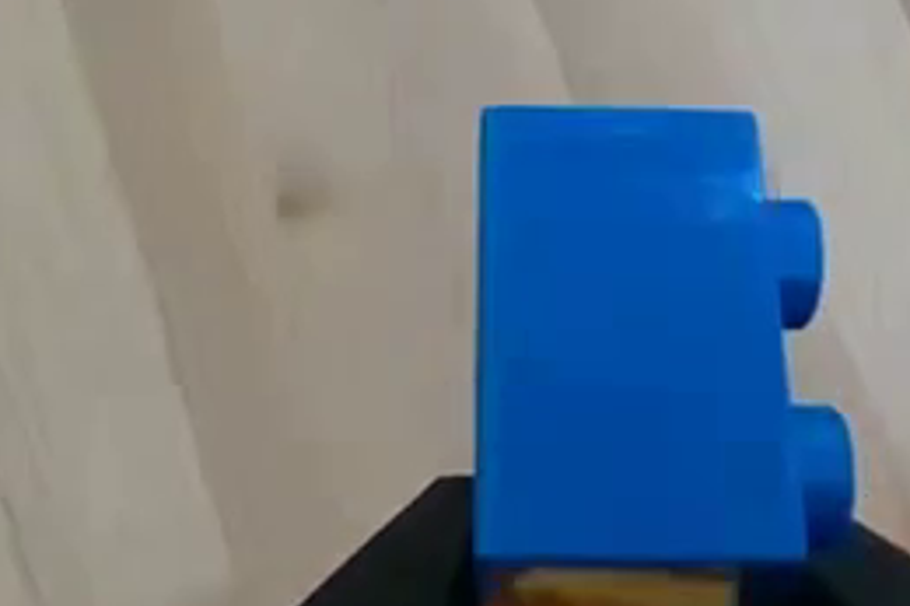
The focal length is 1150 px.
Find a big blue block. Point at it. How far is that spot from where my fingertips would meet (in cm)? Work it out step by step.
Where the fingertips would meet: pixel (611, 545), depth ≈ 10.9 cm
Big blue block: pixel (659, 464), depth ≈ 6.9 cm
Ahead = object depth - fingertip depth = 6.9 - 10.9 = -4.0 cm
Right of the fingertips ≈ -0.1 cm
Down from the fingertips ≈ -1.2 cm
Distance = √(ahead² + right² + down²) = √((-4.0)² + (-0.1)² + (-1.2)²) = 4.2 cm
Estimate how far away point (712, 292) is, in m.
0.07
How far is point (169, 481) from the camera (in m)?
0.35
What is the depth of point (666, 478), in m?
0.07
